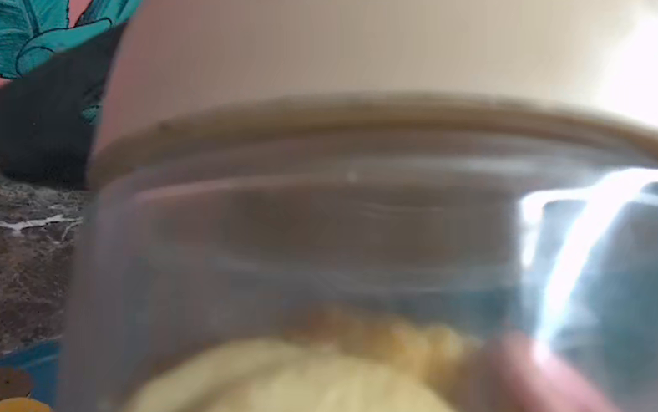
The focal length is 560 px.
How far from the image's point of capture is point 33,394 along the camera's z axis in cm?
42.4

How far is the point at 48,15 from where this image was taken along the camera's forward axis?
2.393 feet

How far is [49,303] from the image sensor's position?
0.513m

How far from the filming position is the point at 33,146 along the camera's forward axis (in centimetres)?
11.4

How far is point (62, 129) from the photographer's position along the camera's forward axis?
4.57 inches

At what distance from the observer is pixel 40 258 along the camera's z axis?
0.556m

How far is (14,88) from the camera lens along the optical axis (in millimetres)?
115
